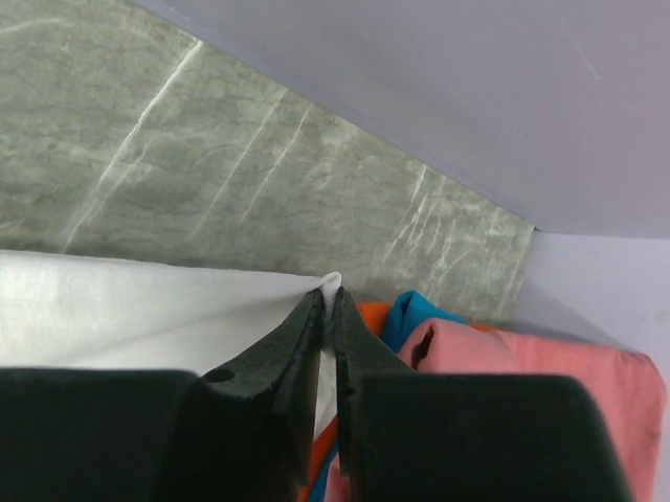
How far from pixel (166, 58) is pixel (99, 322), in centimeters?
Approx. 11.7 cm.
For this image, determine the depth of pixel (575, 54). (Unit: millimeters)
Approx. 144 mm.
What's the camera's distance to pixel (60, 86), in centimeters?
Approx. 15.4 cm.
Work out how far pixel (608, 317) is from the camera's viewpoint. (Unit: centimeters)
Approx. 35.6 cm.
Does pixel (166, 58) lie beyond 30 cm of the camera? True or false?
False.
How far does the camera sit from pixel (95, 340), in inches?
Approx. 6.8 in.
